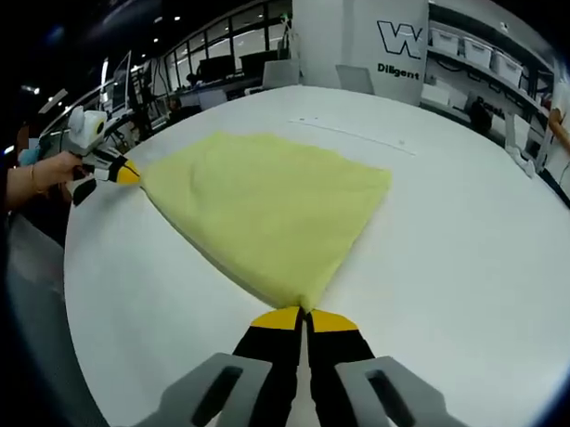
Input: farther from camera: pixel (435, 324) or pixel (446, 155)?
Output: pixel (446, 155)
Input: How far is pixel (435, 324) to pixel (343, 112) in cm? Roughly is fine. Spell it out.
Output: fifty-two centimetres
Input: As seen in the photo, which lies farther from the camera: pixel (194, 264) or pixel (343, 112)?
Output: pixel (343, 112)
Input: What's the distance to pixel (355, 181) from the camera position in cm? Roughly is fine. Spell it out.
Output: twenty-one centimetres
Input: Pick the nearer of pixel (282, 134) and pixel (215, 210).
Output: pixel (215, 210)
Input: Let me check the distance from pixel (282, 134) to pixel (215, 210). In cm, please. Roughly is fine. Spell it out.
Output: twenty-three centimetres
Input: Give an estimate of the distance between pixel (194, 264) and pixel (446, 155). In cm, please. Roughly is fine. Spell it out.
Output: forty-six centimetres
